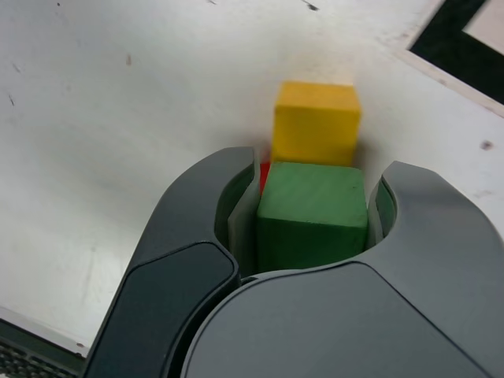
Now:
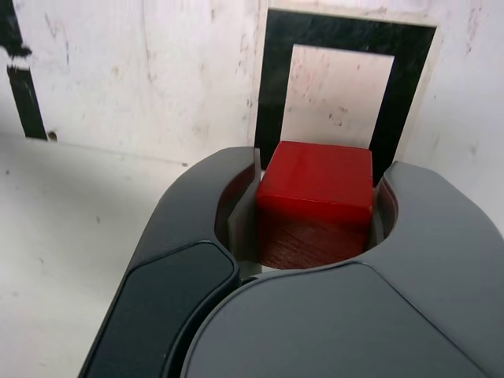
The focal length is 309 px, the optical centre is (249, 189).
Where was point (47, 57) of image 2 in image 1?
out of view
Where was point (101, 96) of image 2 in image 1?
out of view
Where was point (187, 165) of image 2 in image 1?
[308, 0]
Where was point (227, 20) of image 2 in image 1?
out of view
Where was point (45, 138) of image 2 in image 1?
out of view
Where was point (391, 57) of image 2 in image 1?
out of view
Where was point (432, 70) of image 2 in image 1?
out of view
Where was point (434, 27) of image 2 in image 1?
out of view
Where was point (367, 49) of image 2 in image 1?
out of view
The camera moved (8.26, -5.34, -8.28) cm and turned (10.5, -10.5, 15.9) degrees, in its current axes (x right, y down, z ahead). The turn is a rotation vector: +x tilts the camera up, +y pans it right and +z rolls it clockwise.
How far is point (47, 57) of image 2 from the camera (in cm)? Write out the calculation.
Same point in image 1: out of view, so can't triangulate
Estimated depth ≈ 21.9 cm
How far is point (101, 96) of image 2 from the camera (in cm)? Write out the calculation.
Same point in image 1: out of view, so can't triangulate
Estimated depth ≈ 22.6 cm
